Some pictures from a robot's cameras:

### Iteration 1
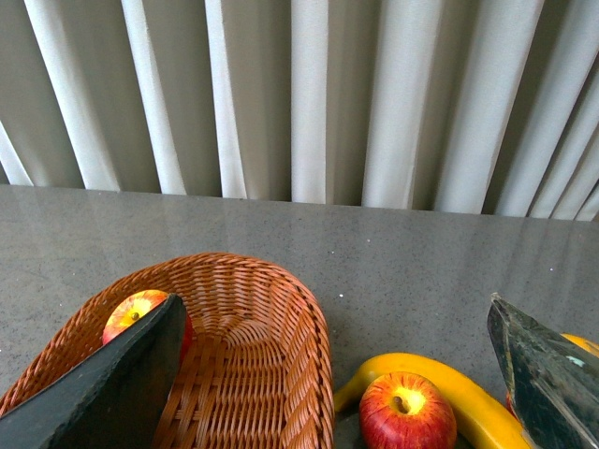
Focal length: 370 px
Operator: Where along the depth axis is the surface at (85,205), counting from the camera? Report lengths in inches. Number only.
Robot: 26.7
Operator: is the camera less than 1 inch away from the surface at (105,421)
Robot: no

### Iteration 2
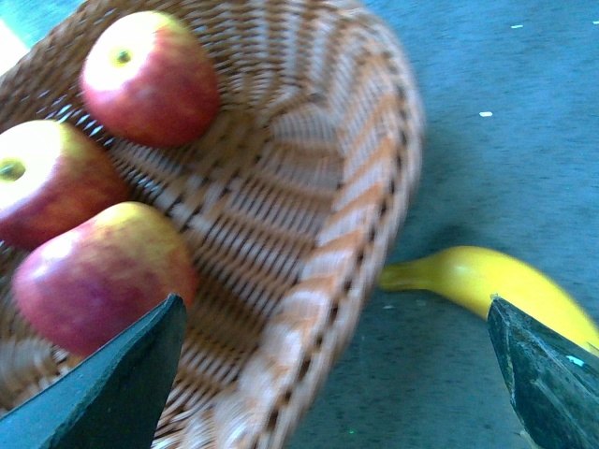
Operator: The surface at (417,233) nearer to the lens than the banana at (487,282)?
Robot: no
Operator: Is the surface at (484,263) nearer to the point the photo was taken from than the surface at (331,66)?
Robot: yes
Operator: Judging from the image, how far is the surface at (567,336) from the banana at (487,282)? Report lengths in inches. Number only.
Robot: 1.7

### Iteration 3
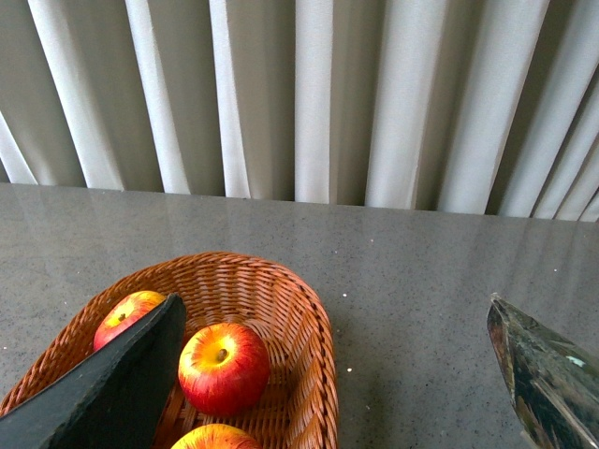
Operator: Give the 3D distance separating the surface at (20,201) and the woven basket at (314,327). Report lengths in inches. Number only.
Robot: 26.1
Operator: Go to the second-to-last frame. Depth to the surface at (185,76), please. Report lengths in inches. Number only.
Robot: 7.7
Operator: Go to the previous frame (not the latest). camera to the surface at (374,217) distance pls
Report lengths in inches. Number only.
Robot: 6.6
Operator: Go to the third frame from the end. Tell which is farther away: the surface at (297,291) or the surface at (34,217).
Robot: surface at (34,217)
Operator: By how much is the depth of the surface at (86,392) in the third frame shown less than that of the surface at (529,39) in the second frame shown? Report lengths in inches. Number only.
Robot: 8.8
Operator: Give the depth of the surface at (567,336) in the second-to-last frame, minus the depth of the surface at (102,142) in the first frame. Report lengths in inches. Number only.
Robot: -19.2
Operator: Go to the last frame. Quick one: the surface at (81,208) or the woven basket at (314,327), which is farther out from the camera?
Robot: surface at (81,208)
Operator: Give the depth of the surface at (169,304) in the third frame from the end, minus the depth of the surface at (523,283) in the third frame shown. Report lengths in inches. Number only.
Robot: -15.7
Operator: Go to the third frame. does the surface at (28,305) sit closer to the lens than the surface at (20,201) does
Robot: yes
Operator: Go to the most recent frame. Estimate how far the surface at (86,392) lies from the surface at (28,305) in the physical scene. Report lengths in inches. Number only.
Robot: 19.3
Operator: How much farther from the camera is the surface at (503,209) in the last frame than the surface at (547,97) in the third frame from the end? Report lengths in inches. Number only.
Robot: 4.7
